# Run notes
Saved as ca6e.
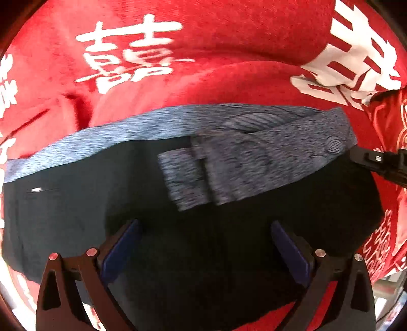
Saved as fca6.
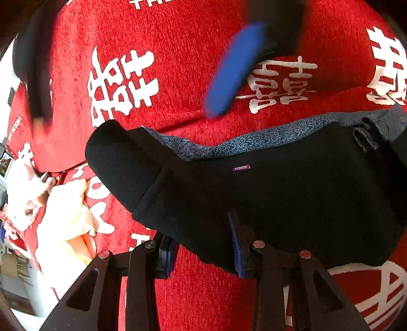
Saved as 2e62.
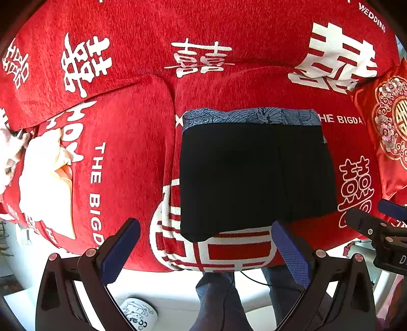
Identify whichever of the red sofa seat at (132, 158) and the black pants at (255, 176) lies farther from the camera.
the red sofa seat
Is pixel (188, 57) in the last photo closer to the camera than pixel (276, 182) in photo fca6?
no
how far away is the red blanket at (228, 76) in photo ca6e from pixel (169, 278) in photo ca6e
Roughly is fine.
approximately 21 cm
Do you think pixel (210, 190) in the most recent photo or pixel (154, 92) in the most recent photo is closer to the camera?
pixel (210, 190) in the most recent photo
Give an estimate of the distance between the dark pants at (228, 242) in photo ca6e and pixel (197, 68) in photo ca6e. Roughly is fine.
approximately 22 cm
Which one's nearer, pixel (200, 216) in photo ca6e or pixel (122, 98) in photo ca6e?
pixel (200, 216) in photo ca6e
